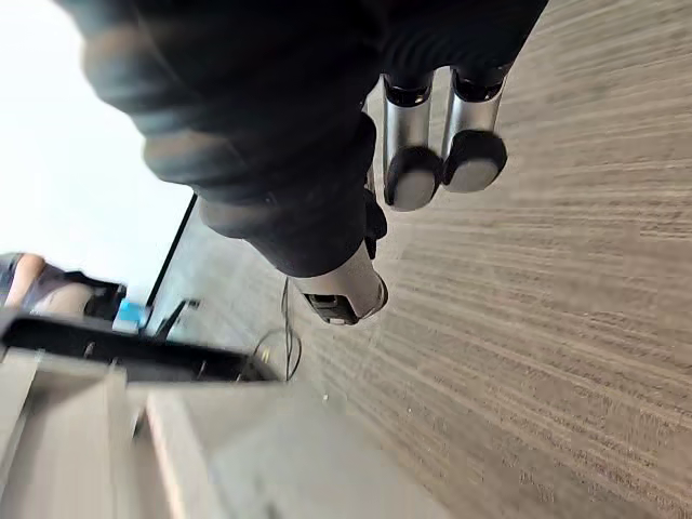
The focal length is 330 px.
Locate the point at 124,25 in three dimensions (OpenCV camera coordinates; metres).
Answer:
(-0.029, -0.033, 0.044)

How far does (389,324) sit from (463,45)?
64.7 centimetres

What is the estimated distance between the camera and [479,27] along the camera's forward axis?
6.7 centimetres

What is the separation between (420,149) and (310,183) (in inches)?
2.56

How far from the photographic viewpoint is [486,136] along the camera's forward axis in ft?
0.365

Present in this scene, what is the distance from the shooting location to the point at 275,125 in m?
0.058

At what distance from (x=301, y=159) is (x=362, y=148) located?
16 millimetres

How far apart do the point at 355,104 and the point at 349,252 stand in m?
0.035

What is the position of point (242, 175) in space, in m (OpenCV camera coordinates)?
(-0.018, -0.018, 0.063)

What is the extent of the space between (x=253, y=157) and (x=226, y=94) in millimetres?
12

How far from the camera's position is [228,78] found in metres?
0.049

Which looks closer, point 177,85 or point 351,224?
point 177,85

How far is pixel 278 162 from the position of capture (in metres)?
0.063

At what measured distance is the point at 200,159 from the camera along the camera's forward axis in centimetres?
6.0

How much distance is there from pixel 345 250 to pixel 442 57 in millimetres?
49

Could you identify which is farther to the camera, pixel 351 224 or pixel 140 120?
pixel 351 224

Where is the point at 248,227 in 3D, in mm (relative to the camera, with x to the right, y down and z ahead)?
(-20, -10, 73)

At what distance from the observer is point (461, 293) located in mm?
594

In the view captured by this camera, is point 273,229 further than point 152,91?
Yes

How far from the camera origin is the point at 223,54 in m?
0.047

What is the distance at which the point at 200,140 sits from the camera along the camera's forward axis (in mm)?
58
